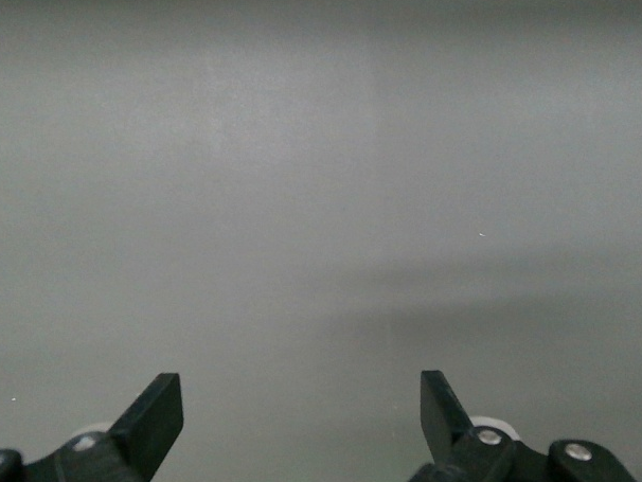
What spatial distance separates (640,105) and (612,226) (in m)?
0.162

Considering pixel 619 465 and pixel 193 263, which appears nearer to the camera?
pixel 619 465

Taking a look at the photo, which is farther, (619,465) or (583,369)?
(583,369)

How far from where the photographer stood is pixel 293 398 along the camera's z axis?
1.992ft

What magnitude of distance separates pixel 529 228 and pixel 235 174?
1.344ft

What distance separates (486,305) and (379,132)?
0.286 metres

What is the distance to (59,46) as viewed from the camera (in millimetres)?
533

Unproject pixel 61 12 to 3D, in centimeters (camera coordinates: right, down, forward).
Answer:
(-33.0, -29.2, 52.7)

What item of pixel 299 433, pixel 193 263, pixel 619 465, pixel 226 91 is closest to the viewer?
pixel 619 465

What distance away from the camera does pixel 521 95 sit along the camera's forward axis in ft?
1.749

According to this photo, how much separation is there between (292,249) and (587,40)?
0.472 meters

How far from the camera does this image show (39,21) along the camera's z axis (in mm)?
529

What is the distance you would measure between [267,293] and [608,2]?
585 millimetres

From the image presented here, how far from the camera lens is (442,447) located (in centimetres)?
12.4

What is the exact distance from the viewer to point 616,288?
0.573 meters

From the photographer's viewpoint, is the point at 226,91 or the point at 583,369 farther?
the point at 583,369

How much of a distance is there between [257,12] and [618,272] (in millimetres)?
606

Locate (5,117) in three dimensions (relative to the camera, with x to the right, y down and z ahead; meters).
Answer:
(-0.418, -0.164, 0.549)

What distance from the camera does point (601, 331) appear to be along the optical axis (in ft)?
1.914

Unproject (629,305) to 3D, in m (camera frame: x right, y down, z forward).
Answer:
(0.444, 0.093, 0.577)

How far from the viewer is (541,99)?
1.750 feet

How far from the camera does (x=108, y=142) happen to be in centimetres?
55.2

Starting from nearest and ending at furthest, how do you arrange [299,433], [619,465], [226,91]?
1. [619,465]
2. [226,91]
3. [299,433]
